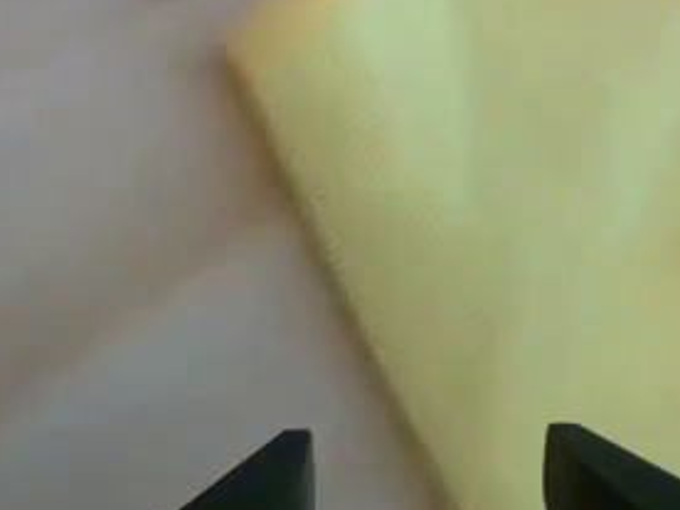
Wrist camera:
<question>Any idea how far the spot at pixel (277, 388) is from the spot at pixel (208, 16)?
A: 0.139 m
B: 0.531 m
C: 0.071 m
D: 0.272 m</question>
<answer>C: 0.071 m</answer>
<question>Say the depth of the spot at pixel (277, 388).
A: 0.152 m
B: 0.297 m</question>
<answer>A: 0.152 m</answer>
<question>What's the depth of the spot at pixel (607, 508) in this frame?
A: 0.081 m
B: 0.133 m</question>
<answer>A: 0.081 m</answer>
